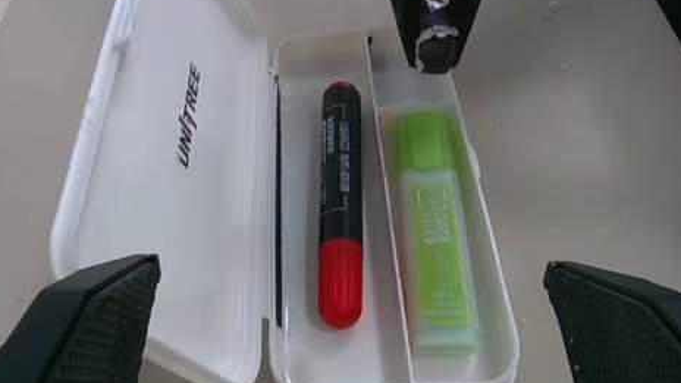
The white lid located at <162, 184> is how far from the camera? Roughly is fine. Answer in a sentence.
Answer:
Along the camera's viewing axis, the white lid located at <162, 184> is 188 mm out.
What width must the gripper clear to close on the green marker located at <439, 279>? Roughly is fine. Answer in a sentence.
Answer:
Edge to edge, the green marker located at <439, 279> spans 25 mm.
What is the depth value of the red marker located at <341, 178>? Roughly is fine. Answer in a sentence.
Answer:
The camera sees the red marker located at <341, 178> at a depth of 241 mm.
How far should the jaws open to grab the red marker located at <341, 178>? Roughly is fine. Answer in a sentence.
Answer:
In reality, the red marker located at <341, 178> is 17 mm wide.
How distant is the white lid located at <162, 184> from the red marker located at <341, 178>? Roughly is fine. Answer in a sentence.
Answer:
The Euclidean distance from the red marker located at <341, 178> to the white lid located at <162, 184> measures 81 mm.
The case located at <194, 163> is how far from the camera? Roughly is fine. Answer in a sentence.
Answer:
The range from the camera to the case located at <194, 163> is 212 mm.
